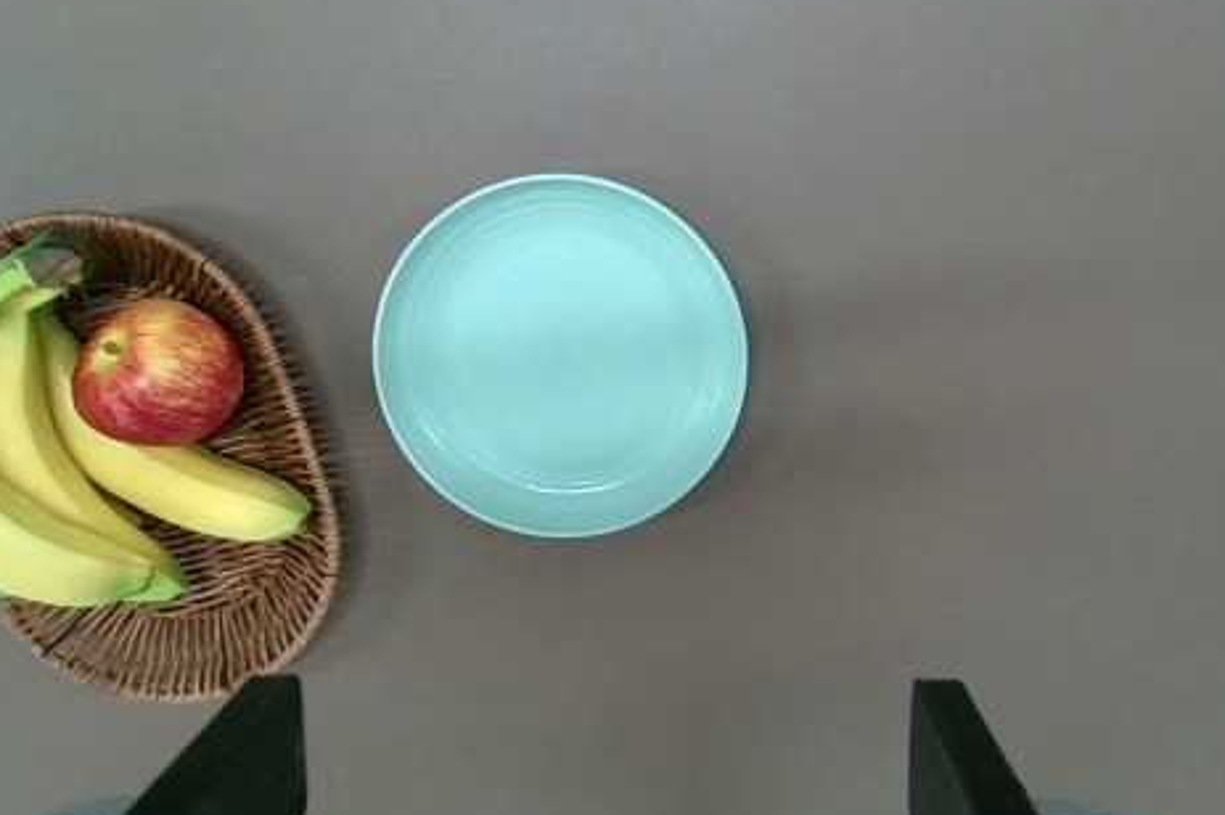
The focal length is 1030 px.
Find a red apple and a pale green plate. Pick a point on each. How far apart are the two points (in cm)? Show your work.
Red apple: pixel (157, 379), depth ≈ 48.8 cm
Pale green plate: pixel (556, 334), depth ≈ 56.0 cm
Difference in the image plane ≈ 18.5 cm
Depth difference = 56.0 - 48.8 = 7.2 cm
Distance = √(difference in the image plane² + depth difference²) = √(18.5² + 7.2²) = 19.9 cm
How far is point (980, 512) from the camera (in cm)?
58.2
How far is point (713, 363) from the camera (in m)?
0.554
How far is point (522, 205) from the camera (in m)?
0.539
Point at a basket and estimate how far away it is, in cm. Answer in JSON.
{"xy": [257, 599], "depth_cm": 58.4}
